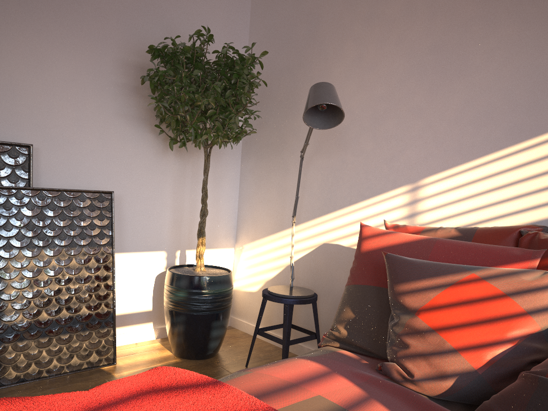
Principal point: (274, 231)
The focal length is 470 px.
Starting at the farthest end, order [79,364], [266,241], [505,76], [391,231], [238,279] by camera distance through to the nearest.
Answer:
[238,279] → [266,241] → [79,364] → [505,76] → [391,231]

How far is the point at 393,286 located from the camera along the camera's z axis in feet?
5.61

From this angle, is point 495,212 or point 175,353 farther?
point 175,353

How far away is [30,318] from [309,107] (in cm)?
179

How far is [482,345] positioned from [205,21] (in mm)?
2793

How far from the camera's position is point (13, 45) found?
2.51m

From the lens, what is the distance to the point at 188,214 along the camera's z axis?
3358 millimetres

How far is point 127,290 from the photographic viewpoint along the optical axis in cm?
311

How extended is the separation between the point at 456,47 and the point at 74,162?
2186 mm

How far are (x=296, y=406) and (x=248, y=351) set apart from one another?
202cm

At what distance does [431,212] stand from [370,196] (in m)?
0.39

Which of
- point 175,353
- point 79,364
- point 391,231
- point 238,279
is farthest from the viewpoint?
point 238,279

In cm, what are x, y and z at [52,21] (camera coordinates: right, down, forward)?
(-123, -116, 262)

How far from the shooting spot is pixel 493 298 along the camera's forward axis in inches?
61.0

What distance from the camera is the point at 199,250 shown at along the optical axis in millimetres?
3019

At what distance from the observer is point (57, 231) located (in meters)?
2.59

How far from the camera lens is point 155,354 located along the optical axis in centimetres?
301

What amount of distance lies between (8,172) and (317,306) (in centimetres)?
194

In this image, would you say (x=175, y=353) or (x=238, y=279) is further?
(x=238, y=279)

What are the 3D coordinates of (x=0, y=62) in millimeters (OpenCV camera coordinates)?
(-1428, -884, 2476)

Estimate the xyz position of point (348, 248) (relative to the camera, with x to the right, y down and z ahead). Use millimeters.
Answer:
(448, 100, 2865)

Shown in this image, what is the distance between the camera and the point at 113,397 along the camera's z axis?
113 cm

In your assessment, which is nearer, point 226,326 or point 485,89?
point 485,89
